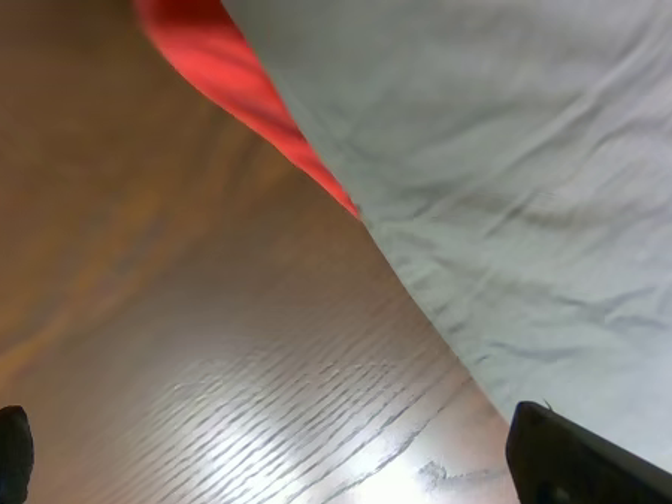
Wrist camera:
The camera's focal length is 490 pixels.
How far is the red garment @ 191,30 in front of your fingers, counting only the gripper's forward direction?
17.2 centimetres
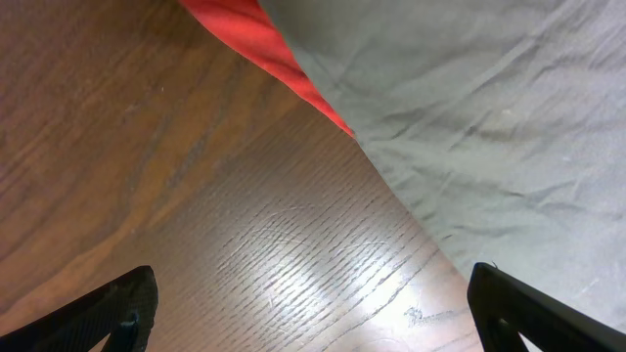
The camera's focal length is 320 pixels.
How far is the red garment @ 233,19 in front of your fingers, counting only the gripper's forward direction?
13.1 centimetres
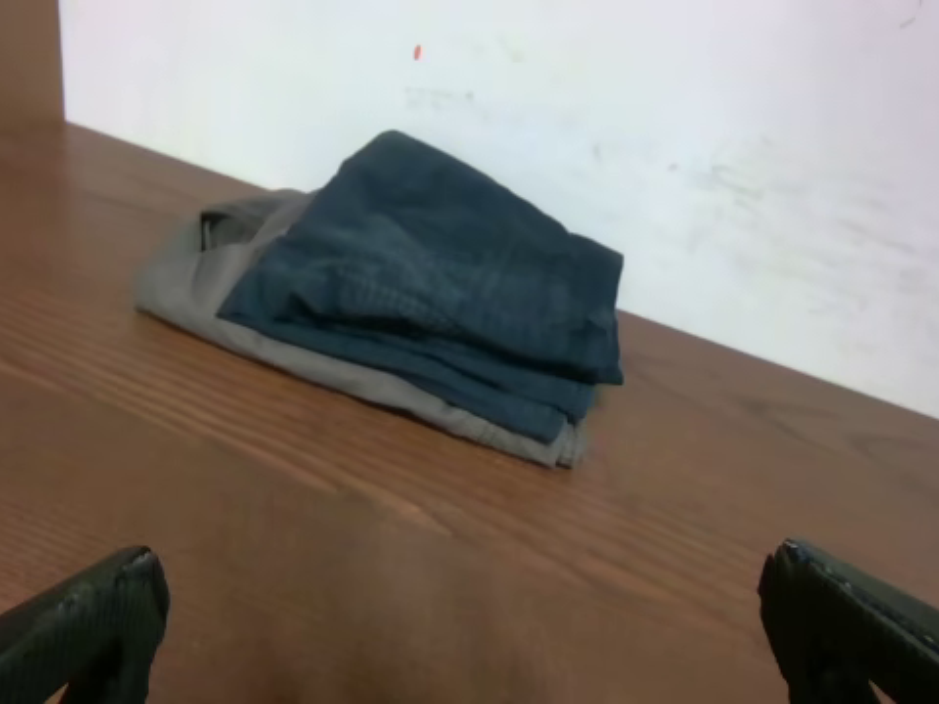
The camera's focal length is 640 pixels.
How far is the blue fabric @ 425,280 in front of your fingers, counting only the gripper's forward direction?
30.2 centimetres
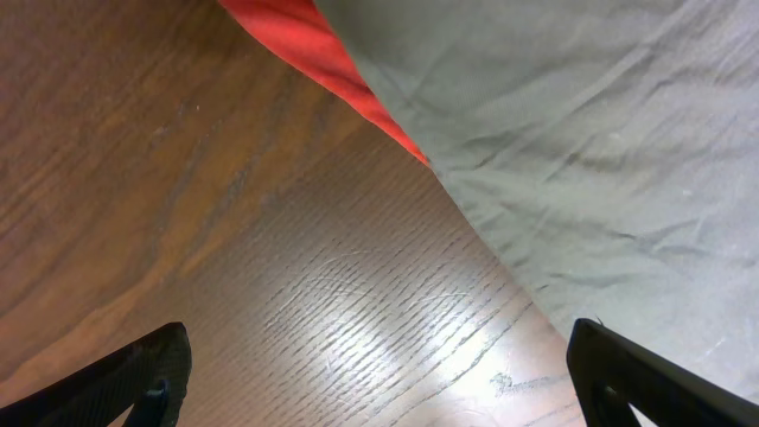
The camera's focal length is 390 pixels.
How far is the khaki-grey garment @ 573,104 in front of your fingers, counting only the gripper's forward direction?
12.7 centimetres
